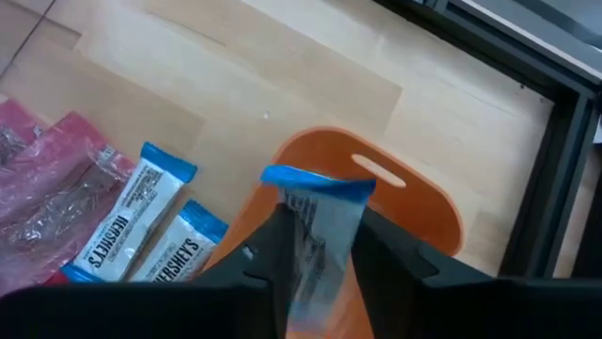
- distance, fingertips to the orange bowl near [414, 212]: 3.3 inches
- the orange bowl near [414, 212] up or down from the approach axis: down
